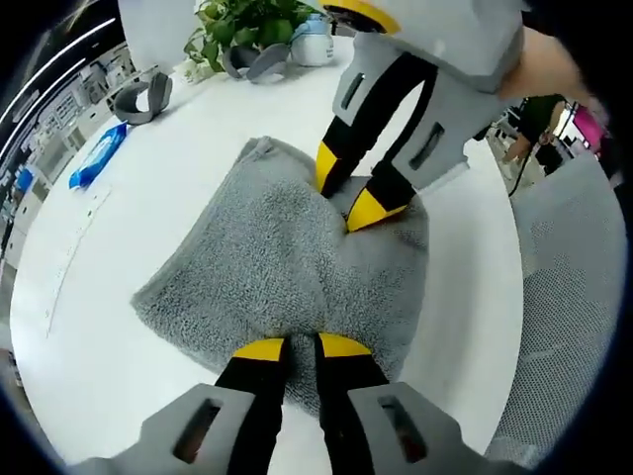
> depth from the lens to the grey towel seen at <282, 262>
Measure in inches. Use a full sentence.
From where the picture was taken, the grey towel seen at <282, 262> is about 4.8 in away.
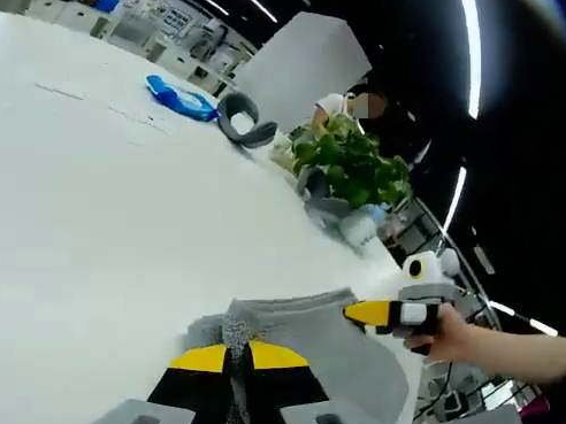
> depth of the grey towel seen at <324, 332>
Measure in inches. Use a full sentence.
From where the picture was taken, the grey towel seen at <324, 332> is about 7.8 in away.
